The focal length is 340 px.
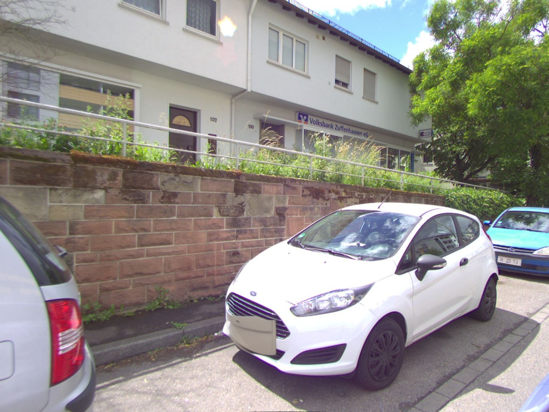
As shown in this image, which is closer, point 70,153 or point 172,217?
point 70,153

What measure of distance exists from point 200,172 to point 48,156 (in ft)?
5.28

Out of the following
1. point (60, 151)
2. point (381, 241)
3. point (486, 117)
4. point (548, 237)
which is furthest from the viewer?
point (486, 117)

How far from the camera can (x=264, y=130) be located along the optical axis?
1284 cm

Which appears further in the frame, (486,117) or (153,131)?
(486,117)

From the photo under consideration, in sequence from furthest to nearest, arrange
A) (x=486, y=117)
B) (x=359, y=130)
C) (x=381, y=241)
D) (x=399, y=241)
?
(x=359, y=130) > (x=486, y=117) > (x=399, y=241) > (x=381, y=241)

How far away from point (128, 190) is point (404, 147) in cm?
1711

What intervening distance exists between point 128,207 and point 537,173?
49.8 feet

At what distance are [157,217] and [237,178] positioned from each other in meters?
1.21

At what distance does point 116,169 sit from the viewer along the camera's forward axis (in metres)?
3.74

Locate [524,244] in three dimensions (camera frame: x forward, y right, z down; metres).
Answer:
(6.83, 5.14, 0.77)

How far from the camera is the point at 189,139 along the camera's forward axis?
1096 centimetres

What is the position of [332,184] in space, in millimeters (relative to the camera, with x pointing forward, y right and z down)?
(5973, 1028, -369)

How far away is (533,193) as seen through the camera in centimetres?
1378

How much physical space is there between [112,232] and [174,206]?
739 mm

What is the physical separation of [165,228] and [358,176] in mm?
4293

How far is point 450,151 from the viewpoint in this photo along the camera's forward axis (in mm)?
23325

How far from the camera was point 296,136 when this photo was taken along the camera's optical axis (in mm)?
13725

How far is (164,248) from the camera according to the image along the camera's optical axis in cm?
410

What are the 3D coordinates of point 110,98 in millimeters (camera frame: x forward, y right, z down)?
(4059, -1923, -1213)

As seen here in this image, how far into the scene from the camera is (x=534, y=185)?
13082 millimetres

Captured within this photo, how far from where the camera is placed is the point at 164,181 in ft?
13.4

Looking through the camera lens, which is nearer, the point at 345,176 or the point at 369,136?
the point at 345,176
